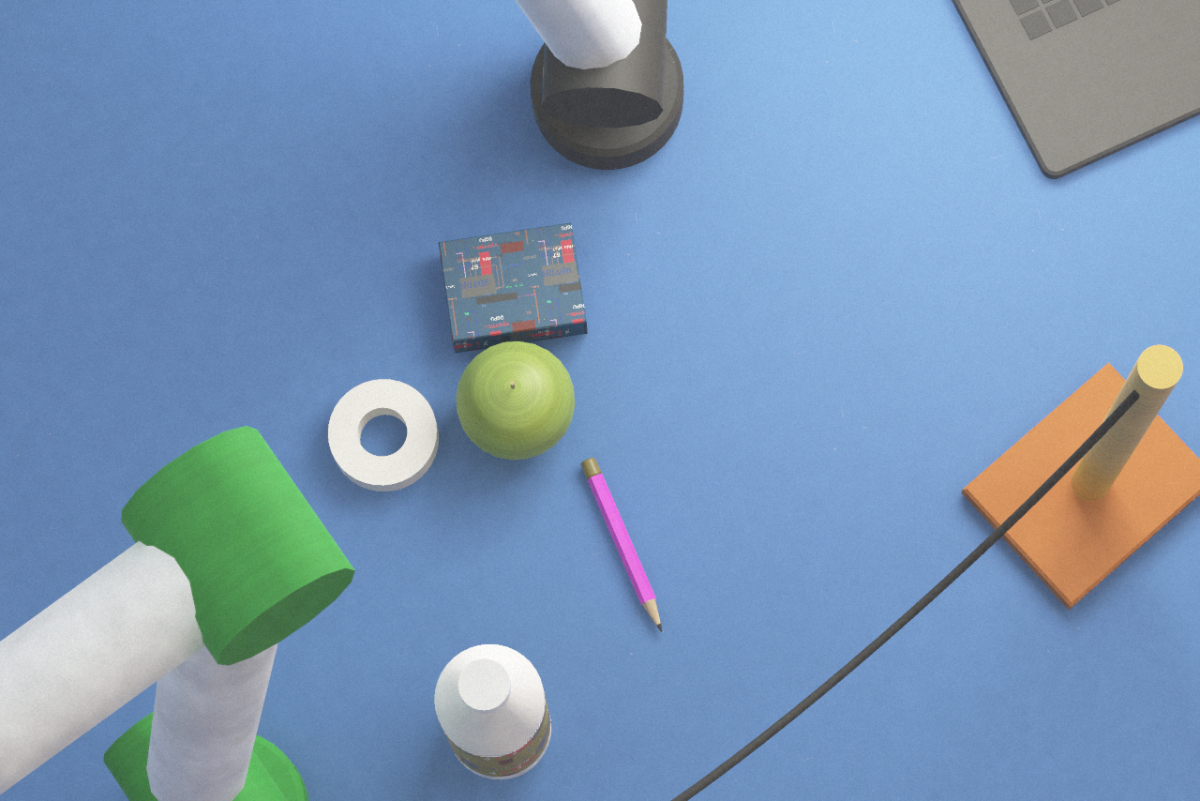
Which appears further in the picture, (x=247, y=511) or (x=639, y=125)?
(x=639, y=125)

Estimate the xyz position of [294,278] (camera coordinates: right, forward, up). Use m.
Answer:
(-0.199, 2.063, 0.080)

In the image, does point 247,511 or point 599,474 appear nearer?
point 247,511

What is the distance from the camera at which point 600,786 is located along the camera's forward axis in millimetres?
1979

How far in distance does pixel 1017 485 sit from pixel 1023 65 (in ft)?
0.930

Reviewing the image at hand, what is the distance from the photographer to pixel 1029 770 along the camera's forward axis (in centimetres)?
197.6

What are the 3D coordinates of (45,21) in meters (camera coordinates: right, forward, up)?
(-0.370, 2.110, 0.253)

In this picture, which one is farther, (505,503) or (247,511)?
(505,503)

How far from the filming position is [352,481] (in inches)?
79.86

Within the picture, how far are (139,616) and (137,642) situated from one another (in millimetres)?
12

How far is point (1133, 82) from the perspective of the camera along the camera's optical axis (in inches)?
81.57

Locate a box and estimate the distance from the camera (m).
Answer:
(513, 287), 2.027 m

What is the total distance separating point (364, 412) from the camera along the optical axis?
202.1 centimetres

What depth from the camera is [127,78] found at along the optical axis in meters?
2.099

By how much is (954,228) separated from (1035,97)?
0.335 ft

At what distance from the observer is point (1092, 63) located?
2.076 m

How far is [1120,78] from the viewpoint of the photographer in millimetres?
2073

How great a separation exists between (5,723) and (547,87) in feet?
2.289
